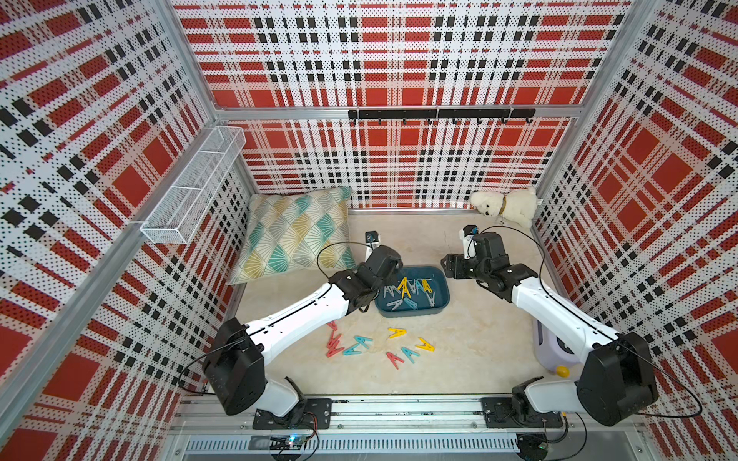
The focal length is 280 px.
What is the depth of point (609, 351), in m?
0.423
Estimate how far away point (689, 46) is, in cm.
62.0
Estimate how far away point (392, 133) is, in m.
1.006
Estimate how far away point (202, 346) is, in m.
0.869
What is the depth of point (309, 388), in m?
0.808
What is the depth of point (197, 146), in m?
0.824
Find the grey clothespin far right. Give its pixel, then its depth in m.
(432, 300), 0.953 m
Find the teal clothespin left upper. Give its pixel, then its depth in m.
(363, 340), 0.876 m
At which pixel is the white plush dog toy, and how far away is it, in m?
(520, 206), 1.158 m
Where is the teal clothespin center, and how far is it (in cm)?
(410, 353), 84.9 cm
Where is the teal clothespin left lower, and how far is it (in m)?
(348, 351), 0.848 m
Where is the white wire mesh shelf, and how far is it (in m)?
(175, 218), 0.701 m
